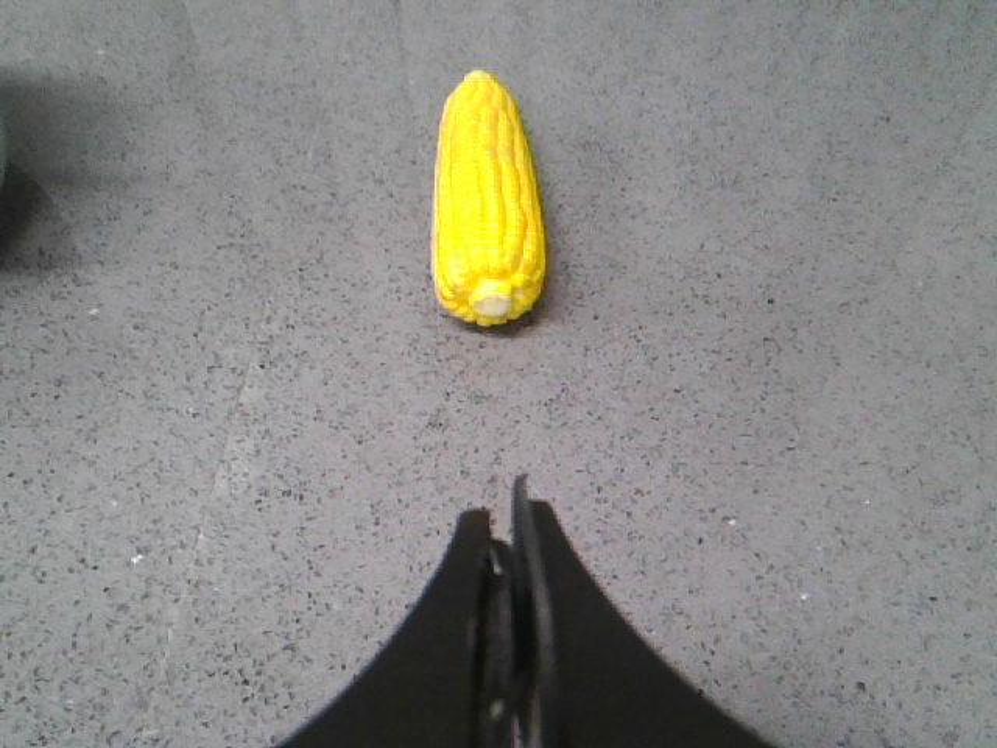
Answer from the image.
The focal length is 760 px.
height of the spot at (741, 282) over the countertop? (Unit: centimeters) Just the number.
0.0

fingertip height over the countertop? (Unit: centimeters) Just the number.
15.6

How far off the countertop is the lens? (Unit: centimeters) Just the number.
26.7

